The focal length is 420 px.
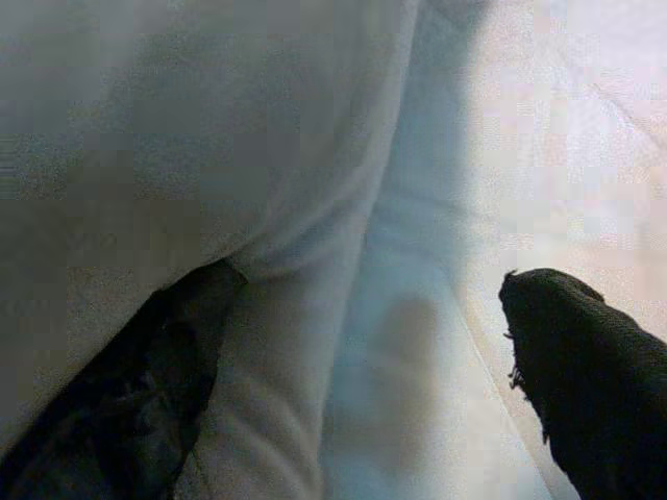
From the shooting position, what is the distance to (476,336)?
5.64 inches

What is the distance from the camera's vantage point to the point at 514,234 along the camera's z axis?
0.510 ft

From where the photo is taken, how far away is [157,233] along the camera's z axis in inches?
2.69

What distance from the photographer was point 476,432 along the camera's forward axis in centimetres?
13.1

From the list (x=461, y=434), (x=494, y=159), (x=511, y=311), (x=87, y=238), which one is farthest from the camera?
(x=494, y=159)

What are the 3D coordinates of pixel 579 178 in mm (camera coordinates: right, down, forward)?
(92, -26, 156)

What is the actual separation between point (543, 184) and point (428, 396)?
0.09 m

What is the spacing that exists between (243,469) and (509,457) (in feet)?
0.27

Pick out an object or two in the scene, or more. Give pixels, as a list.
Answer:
- pillow (156,134)

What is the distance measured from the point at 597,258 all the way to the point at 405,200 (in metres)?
0.07

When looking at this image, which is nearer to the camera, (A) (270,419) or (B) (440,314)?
(A) (270,419)

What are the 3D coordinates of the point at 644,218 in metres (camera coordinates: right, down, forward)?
(0.106, -0.010, 0.142)

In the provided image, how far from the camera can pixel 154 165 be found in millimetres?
67

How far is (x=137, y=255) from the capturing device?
66mm

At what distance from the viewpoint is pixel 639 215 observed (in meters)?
0.14

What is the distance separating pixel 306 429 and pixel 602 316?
7.7 cm

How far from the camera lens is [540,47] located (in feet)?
0.62

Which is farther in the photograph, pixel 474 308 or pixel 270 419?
pixel 474 308
